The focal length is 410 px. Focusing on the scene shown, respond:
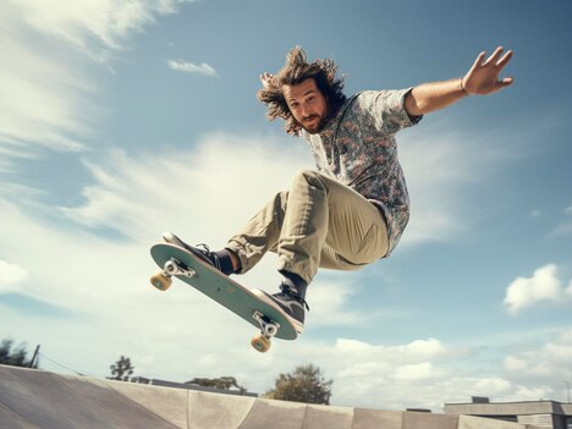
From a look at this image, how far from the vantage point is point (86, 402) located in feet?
17.5

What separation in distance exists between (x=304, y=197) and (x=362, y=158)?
802 millimetres

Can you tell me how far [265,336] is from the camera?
3105mm

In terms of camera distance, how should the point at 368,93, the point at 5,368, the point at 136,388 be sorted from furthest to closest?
the point at 136,388, the point at 5,368, the point at 368,93

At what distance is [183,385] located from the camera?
24743 mm

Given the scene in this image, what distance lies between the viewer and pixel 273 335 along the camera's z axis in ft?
10.1

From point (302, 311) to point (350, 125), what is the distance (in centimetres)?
163

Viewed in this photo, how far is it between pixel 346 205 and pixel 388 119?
2.41ft

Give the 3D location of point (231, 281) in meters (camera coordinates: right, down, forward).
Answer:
(-0.39, 0.49, 3.01)

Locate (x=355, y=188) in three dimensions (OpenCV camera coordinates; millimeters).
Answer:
(612, -228, 3551)

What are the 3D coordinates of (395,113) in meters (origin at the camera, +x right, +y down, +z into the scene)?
(0.82, -0.76, 2.99)

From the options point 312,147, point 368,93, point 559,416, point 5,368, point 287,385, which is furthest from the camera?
point 287,385

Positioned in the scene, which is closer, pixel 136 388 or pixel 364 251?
pixel 364 251

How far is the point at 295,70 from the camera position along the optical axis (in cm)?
368

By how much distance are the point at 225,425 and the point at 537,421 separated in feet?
65.9

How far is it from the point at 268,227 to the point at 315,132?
999mm

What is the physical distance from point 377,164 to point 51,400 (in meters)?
4.59

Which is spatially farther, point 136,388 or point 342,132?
point 136,388

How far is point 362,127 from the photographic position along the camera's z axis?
3.44 meters

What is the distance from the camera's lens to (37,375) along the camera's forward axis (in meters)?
5.28

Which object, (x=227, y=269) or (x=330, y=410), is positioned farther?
(x=330, y=410)

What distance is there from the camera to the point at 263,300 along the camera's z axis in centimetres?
286

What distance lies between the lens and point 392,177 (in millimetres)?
3549
